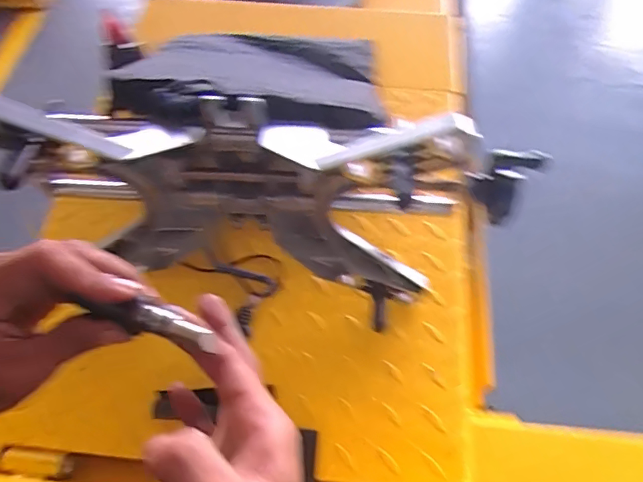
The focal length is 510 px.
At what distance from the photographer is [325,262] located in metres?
0.52

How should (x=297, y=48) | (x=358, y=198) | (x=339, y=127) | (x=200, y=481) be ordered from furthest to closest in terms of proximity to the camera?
(x=297, y=48), (x=358, y=198), (x=339, y=127), (x=200, y=481)

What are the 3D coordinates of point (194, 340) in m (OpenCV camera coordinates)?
(-0.068, 0.054, 0.273)

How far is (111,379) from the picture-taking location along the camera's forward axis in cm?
51.3

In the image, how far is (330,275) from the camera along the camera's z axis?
0.53m

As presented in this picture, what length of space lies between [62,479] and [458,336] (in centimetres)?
40.8

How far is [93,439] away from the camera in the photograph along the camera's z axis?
0.49 meters

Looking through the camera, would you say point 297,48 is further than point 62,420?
Yes

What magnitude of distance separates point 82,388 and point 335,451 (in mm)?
259

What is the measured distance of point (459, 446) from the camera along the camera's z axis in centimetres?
47.9

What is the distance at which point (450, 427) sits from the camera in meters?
0.49

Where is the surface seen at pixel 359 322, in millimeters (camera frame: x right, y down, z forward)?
(40, 87, 539)

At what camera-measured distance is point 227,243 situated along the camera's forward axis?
568 millimetres

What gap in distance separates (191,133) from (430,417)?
348mm

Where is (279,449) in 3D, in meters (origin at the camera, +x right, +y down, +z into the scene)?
(-0.020, 0.102, 0.248)

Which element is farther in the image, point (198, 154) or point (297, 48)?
point (297, 48)

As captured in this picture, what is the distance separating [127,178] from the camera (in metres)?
0.45

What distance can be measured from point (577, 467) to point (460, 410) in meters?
0.13

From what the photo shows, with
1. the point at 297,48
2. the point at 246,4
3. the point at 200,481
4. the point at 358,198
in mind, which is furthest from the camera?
the point at 246,4

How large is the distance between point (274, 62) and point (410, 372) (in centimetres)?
46.3

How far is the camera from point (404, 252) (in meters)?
0.59

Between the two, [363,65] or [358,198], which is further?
[363,65]

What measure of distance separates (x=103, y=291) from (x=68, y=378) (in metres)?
0.30
